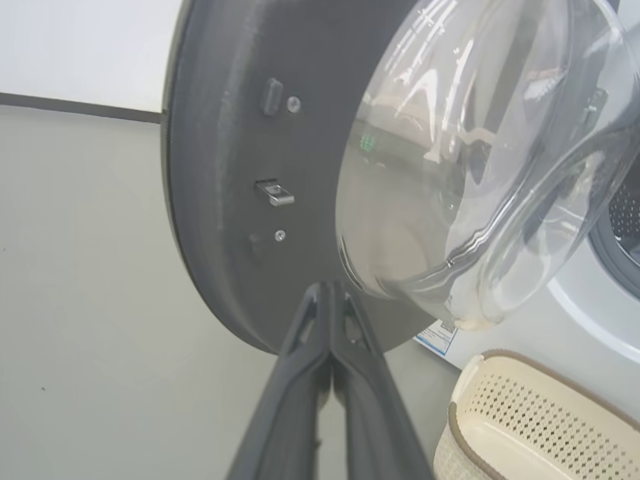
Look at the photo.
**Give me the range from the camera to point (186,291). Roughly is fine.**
31 inches

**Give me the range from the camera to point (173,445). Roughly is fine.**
21 inches

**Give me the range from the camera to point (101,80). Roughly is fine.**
53 inches

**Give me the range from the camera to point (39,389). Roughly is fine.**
23 inches

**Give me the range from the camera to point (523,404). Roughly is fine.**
23 inches

